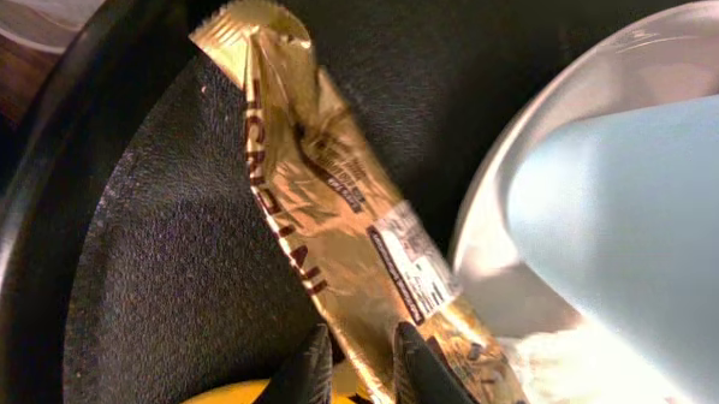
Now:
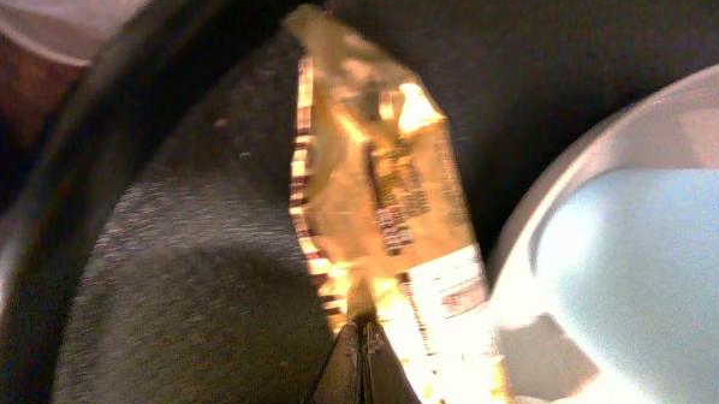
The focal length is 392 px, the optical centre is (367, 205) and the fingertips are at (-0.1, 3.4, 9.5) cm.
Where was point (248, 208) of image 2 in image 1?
[231, 169]
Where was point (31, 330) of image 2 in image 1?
[39, 287]
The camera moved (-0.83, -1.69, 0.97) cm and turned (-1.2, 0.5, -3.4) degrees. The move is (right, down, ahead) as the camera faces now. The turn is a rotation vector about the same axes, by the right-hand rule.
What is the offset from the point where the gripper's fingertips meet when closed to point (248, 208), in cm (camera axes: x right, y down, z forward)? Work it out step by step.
In image 1: (231, 169)
Lens distortion: small
With the camera's turn undone = (231, 169) rotated by (1.2, -0.5, 3.4) degrees = (229, 152)
Disparity in y = 152 - 208 = -56 px
Pixels from centre = 152 - 205 = -53 px
Depth = (focal length * move down - pixels from centre * move ahead) / disparity = (392 * (-1.69) - (-53) * 0.97) / (-56) = (-662.48 - (-51.41)) / (-56) = -611.07 / (-56) = 10.9 cm
Right of the camera = (x - centre x) * depth / focal length = (248 - 367) * 10.9 / 392 = -3.3 cm
Down from the camera = (y - centre y) * depth / focal length = (208 - 205) * 10.9 / 392 = 0.1 cm
From the fingertips = (right, down, depth) - fingertips = (-3.3, 0.1, 10.9) - (-0.1, 3.4, 9.5) = (-3.2, -3.3, 1.4) cm
Between the fingers? no
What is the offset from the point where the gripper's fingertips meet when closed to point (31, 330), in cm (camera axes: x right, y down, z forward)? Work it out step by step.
In image 1: (39, 287)
Lens distortion: small
With the camera's turn undone = (39, 287) rotated by (1.2, -0.5, 3.4) degrees = (30, 259)
Disparity in y = 259 - 330 = -71 px
Pixels from centre = 259 - 205 = 54 px
Depth = (focal length * move down - pixels from centre * move ahead) / disparity = (392 * (-1.69) - 54 * 0.97) / (-71) = (-662.48 - 52.38) / (-71) = -714.86 / (-71) = 10.1 cm
Right of the camera ~ -8.8 cm
Down from the camera ~ 3.3 cm
From the fingertips = (right, down, depth) - fingertips = (-8.8, 3.3, 10.1) - (-0.1, 3.4, 9.5) = (-8.7, -0.1, 0.6) cm
Between the fingers? no
